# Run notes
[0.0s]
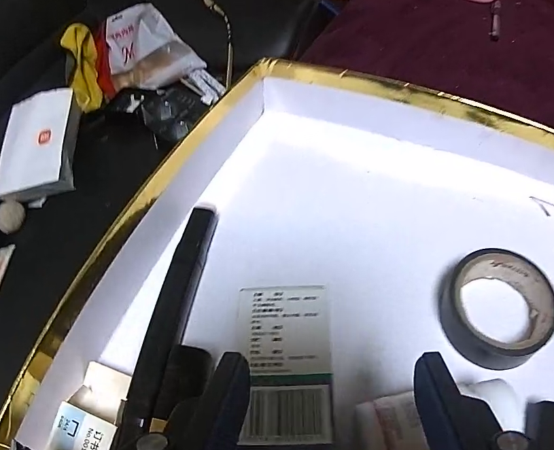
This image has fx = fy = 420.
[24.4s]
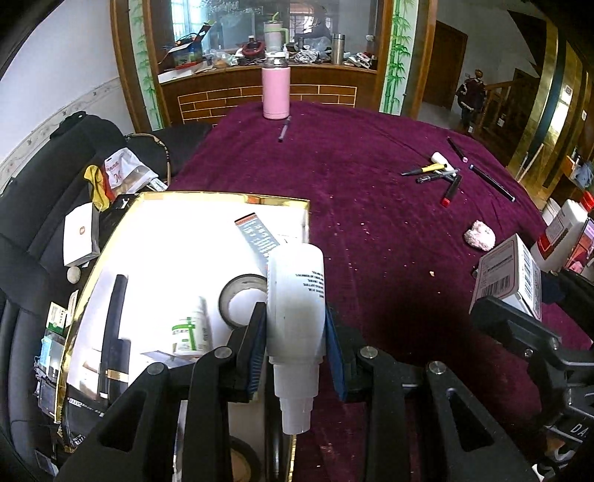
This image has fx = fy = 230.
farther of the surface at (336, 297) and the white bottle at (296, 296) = the surface at (336, 297)
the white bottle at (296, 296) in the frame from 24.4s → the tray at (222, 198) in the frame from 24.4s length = 7.6 inches
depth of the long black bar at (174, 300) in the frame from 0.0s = 7.4 inches
